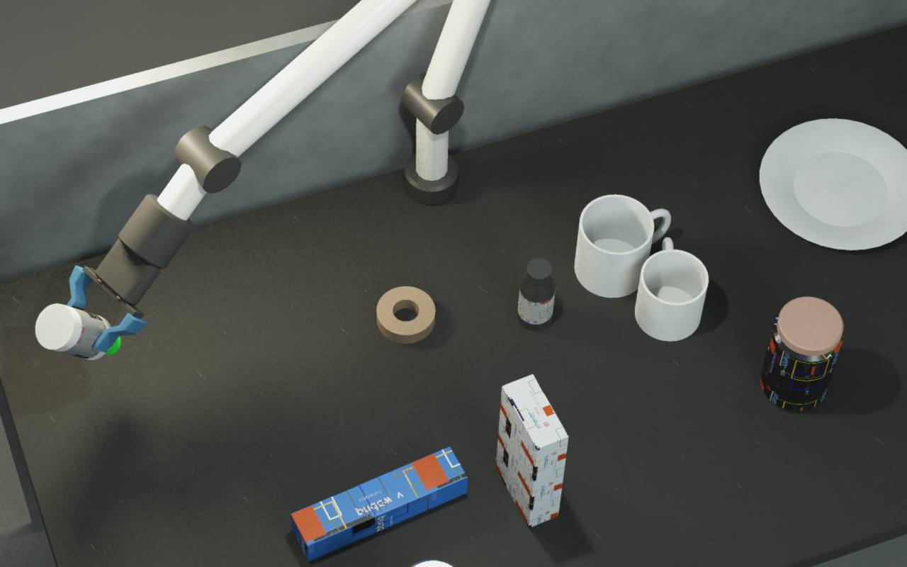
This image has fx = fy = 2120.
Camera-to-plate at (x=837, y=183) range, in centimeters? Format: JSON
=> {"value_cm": 271}
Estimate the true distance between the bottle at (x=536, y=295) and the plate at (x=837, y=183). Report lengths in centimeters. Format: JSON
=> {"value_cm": 46}
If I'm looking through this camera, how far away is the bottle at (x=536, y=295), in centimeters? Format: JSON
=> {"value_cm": 251}
